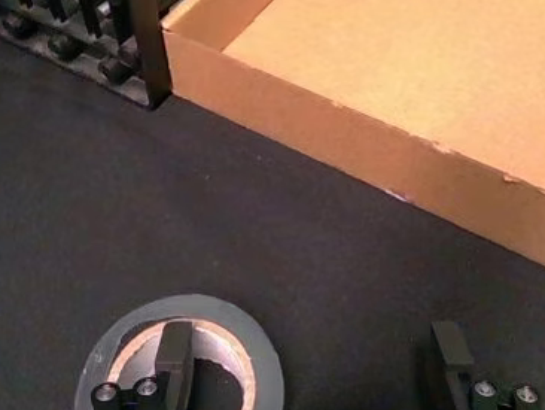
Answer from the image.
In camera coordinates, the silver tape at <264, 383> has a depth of 180 mm.
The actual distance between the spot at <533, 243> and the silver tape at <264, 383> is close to 112 mm.
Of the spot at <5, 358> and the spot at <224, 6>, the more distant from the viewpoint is the spot at <224, 6>.
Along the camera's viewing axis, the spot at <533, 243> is 215 mm out.
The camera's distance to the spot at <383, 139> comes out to 219 mm.
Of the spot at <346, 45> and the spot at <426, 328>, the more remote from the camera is the spot at <346, 45>.
